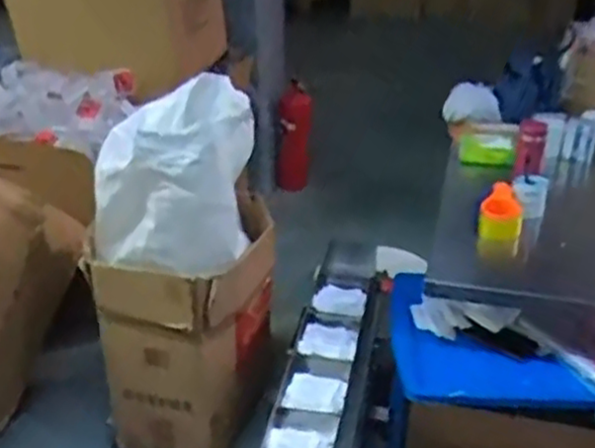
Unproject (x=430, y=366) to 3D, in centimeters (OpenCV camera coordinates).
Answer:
(26.5, 28.4, 143.7)

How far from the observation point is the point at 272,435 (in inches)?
53.21

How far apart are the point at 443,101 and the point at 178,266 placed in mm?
885

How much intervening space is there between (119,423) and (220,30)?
1.535 meters

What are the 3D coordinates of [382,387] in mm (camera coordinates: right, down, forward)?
(202, 386, 1705)

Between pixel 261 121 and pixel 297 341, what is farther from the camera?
pixel 261 121

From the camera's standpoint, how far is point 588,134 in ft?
5.794

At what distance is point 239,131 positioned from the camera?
1.547 m

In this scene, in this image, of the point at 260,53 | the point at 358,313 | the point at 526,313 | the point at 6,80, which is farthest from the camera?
the point at 260,53

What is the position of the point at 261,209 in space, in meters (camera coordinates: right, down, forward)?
(-0.093, -0.038, 1.860)

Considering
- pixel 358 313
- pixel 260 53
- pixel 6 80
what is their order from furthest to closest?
pixel 260 53 → pixel 6 80 → pixel 358 313

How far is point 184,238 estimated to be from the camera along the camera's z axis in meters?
1.487

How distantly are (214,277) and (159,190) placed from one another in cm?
22.7

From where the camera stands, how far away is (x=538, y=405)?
1365 mm

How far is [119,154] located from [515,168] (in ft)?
3.317

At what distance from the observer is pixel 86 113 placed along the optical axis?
2033 mm

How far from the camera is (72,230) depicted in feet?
6.205

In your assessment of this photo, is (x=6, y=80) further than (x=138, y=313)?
Yes

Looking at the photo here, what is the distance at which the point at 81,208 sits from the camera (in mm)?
1903

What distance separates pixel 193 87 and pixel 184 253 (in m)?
0.406

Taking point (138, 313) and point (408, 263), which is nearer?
point (138, 313)

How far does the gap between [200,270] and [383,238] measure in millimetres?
1372

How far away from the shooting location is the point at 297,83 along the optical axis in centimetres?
275.4
